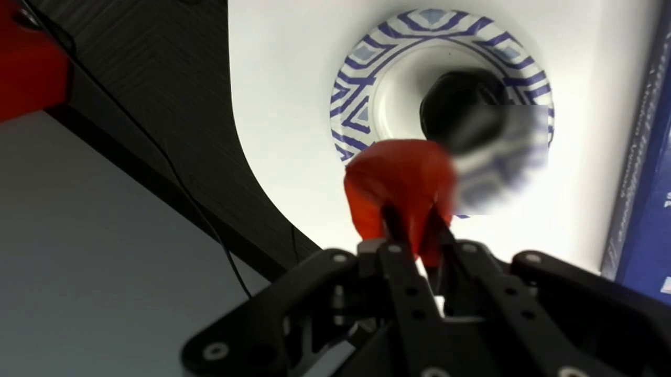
Question: Is the distance from the camera to the patterned bowl at [352, 108] smaller than the distance from the camera to the red toy at [399, 181]?
Answer: No.

Question: Is the distance from the camera to point [127, 62] smaller than the distance from the camera to point [560, 68]?
Answer: No.

Question: Is the distance from the camera to point [58, 217] smaller than the distance from the camera to point [276, 86]?
Answer: No.

